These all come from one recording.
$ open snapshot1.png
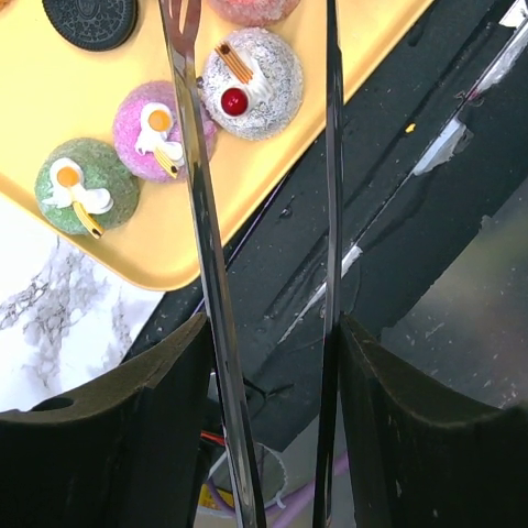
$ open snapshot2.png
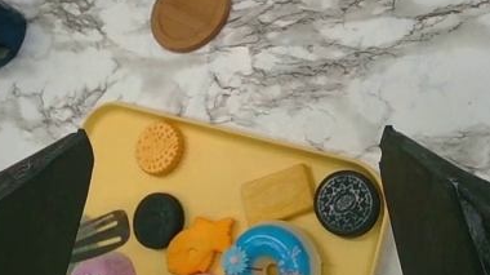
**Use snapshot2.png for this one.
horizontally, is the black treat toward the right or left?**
Right.

